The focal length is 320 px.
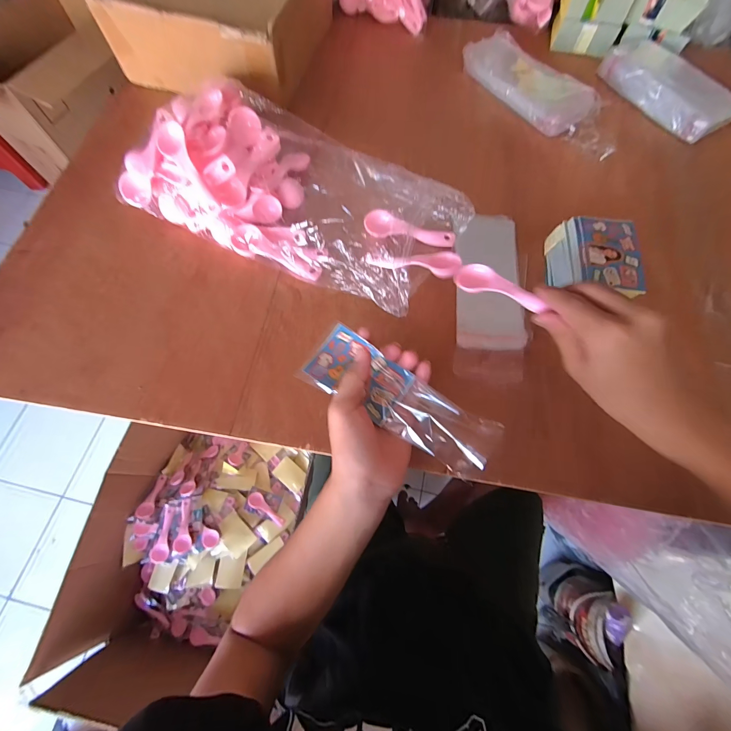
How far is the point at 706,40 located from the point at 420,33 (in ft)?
1.645

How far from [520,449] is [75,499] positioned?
162.4 centimetres

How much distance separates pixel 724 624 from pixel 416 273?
47.7 centimetres

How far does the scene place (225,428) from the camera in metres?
0.315

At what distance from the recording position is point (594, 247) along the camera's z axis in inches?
13.61

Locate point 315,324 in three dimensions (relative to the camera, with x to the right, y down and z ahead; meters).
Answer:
(-0.057, -0.046, 0.361)

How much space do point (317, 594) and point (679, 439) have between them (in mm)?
320

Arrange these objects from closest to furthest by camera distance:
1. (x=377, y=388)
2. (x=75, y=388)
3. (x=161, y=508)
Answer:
(x=377, y=388) < (x=75, y=388) < (x=161, y=508)

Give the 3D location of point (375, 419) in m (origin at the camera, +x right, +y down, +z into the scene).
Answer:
(0.008, 0.048, 0.282)

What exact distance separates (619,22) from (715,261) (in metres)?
0.442

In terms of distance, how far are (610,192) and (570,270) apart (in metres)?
0.206

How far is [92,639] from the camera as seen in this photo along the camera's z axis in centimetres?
72.3

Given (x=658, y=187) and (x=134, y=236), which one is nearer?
(x=134, y=236)

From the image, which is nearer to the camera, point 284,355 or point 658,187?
point 284,355

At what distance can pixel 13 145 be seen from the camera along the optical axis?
157.6 centimetres

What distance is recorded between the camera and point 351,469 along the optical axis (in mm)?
249

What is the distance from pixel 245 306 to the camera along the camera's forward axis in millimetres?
370

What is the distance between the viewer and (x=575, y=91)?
0.470m

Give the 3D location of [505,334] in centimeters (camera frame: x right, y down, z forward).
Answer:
(15.6, -3.5, 35.5)

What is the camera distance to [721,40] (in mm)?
555

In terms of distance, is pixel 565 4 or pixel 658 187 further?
pixel 565 4

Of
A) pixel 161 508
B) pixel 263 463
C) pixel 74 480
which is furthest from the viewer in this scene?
pixel 74 480

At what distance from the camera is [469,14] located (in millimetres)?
591
